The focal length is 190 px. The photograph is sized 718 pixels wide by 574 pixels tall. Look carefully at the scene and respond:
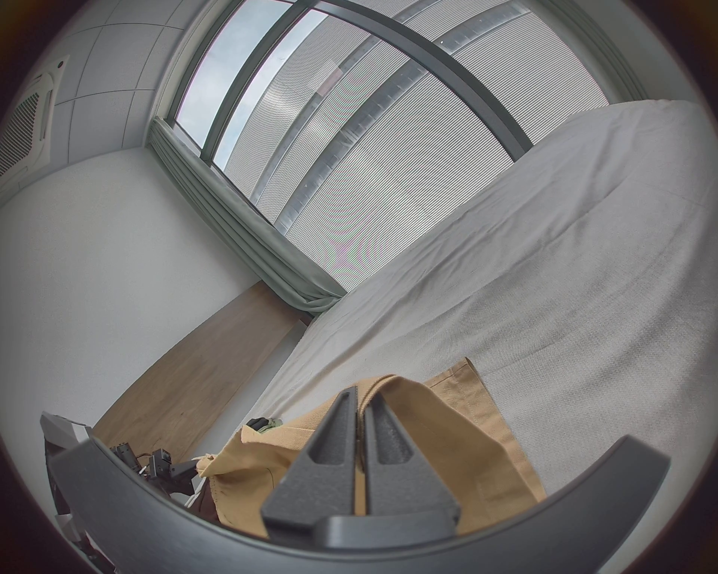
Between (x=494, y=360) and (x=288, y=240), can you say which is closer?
(x=494, y=360)

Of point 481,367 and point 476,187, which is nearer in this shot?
point 481,367

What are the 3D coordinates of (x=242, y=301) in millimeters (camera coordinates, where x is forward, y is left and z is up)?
(1090, 718, -82)

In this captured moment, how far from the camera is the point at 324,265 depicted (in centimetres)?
126.8

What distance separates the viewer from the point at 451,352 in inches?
9.22

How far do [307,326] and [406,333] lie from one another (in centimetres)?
106.6

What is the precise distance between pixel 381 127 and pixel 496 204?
734 millimetres

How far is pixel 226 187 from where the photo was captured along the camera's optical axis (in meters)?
1.06

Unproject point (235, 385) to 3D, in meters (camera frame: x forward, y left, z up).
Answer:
(0.806, 0.616, -0.490)

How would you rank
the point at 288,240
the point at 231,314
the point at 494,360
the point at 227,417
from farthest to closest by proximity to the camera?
the point at 288,240 > the point at 231,314 > the point at 227,417 > the point at 494,360

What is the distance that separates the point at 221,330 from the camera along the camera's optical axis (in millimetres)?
911

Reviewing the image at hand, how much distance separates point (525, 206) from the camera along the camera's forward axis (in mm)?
328

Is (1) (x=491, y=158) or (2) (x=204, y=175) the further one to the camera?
(2) (x=204, y=175)

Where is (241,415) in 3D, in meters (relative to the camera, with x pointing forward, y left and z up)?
(0.750, 0.572, -0.622)

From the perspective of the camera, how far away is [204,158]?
1.12 meters

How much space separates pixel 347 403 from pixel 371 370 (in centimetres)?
29.2

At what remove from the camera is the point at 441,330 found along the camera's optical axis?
28.6 centimetres

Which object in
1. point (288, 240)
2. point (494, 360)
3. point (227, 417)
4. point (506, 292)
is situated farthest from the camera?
point (288, 240)

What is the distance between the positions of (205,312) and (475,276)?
1245mm

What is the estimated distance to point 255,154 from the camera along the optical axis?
1058 millimetres

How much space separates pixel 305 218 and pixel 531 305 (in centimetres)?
120.3

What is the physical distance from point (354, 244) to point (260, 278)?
704 mm

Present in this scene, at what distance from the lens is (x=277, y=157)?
104.0 centimetres
